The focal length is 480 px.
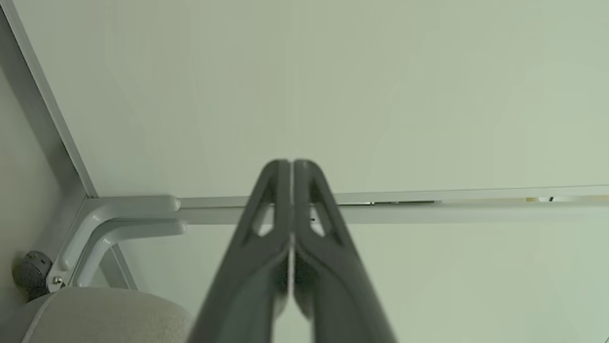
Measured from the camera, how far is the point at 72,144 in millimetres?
808

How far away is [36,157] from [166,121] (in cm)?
26.3

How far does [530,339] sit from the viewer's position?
118.9cm

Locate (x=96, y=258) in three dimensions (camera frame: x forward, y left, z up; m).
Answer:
(0.890, 0.392, -0.165)

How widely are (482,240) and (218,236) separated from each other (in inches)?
20.37

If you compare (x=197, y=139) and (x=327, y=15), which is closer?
(x=327, y=15)

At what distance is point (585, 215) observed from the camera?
3.001 feet

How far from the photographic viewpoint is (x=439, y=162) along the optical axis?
838 mm

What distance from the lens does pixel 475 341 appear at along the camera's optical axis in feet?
3.911

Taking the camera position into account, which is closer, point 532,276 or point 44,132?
point 44,132

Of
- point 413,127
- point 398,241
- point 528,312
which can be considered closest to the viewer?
point 413,127

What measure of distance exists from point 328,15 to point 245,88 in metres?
0.171

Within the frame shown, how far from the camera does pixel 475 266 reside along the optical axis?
101.1 cm

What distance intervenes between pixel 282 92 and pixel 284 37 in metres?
0.092

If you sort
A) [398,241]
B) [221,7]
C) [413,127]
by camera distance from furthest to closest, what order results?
[398,241] > [413,127] > [221,7]

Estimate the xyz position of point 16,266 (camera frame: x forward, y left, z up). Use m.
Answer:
(0.764, 0.475, -0.157)

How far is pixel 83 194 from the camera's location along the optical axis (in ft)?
3.230

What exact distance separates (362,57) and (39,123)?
0.586 meters

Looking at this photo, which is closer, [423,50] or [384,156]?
[423,50]

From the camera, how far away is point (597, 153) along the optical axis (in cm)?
81.9

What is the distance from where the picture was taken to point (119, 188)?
0.878 m

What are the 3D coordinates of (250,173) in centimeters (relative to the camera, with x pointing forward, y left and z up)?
(85.2, 9.6, -0.4)

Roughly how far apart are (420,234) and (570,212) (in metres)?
0.273
